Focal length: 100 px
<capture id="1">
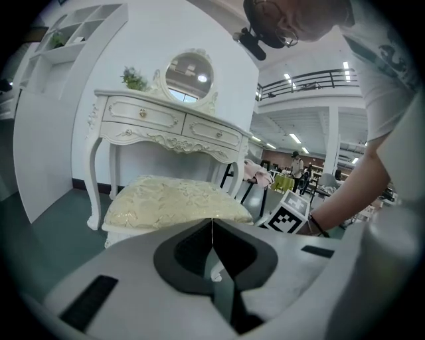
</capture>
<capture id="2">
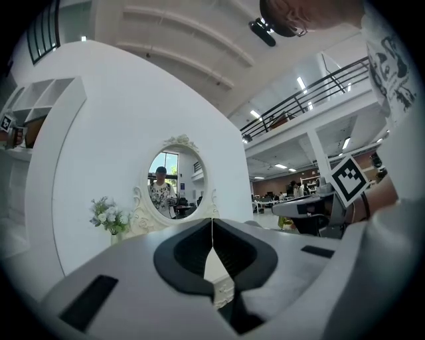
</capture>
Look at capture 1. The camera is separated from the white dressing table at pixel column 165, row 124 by 17.1 inches.
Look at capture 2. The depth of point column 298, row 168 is 228.2 inches.
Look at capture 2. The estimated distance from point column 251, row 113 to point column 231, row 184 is 194.5 inches.
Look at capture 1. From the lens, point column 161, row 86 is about 25.2 inches away.
